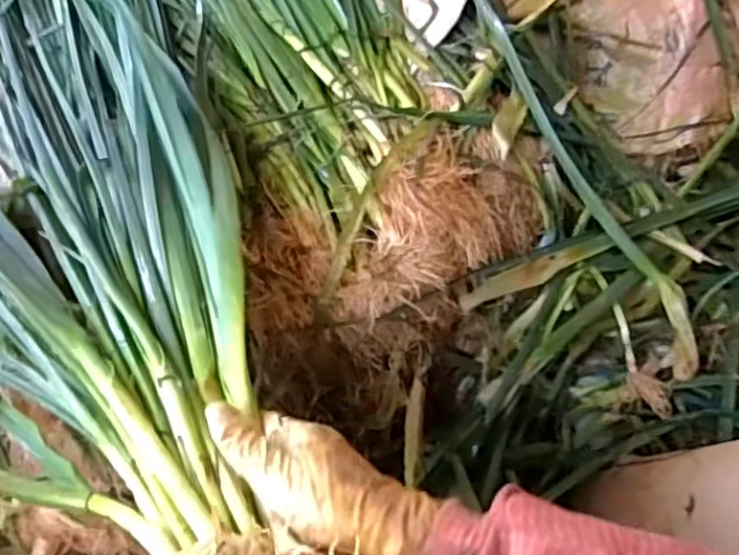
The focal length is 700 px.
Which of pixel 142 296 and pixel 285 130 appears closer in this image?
pixel 142 296

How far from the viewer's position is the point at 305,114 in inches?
24.86

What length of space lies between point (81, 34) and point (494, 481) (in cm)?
59.3

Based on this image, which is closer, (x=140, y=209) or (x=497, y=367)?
(x=140, y=209)

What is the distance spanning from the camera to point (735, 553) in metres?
0.488

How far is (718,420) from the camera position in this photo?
712 millimetres

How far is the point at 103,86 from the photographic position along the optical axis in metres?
0.620

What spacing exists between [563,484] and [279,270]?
0.348m

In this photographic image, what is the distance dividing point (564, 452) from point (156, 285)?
42.6 centimetres

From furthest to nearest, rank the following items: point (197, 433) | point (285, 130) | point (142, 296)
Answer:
point (285, 130)
point (142, 296)
point (197, 433)

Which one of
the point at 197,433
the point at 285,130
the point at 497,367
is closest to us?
the point at 197,433

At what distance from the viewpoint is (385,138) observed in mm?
631

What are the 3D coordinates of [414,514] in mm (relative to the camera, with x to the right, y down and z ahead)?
(21, 118, 373)

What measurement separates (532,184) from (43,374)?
1.541ft

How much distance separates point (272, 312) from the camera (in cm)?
56.4

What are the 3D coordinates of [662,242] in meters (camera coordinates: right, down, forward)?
(0.277, -0.036, 0.701)

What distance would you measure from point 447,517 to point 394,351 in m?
0.293

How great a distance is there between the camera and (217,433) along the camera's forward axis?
397 millimetres

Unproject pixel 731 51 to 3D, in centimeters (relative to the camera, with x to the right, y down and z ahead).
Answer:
(35.9, -22.9, 72.2)

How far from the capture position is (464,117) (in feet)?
2.132

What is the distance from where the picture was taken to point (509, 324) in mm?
736

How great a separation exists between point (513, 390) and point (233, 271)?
0.333 m

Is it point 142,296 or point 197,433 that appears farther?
point 142,296
